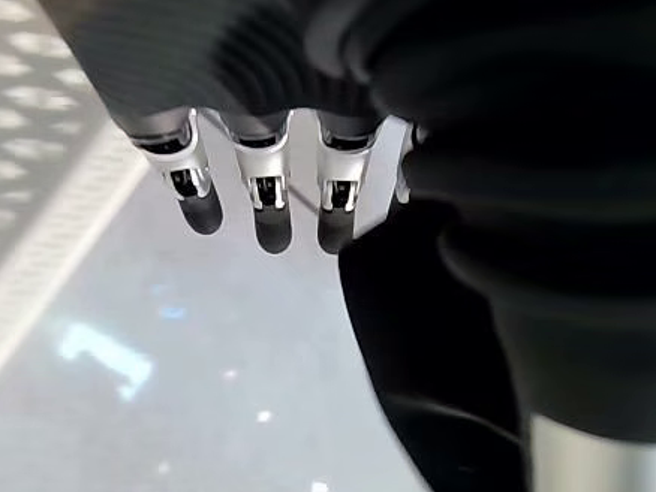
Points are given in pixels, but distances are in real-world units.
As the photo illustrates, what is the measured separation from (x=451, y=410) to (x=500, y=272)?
0.054 m

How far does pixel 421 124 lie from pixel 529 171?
0.017m

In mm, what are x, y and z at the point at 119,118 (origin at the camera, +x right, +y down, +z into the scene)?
(-47, -28, 110)

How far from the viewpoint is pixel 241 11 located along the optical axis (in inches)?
2.84

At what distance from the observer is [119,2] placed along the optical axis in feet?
0.243

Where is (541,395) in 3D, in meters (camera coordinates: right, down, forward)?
(0.033, 0.023, 0.071)

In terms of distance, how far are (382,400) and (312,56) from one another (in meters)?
0.083

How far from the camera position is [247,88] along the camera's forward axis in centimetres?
8.8

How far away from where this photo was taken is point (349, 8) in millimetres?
61

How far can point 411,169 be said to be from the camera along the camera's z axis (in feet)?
0.231

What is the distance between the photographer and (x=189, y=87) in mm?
91

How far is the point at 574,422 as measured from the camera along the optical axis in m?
0.069

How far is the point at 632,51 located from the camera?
50mm

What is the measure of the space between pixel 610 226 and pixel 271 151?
0.361 ft

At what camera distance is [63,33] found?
0.268ft

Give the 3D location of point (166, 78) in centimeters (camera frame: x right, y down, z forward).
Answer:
(-2.9, -3.0, 8.9)
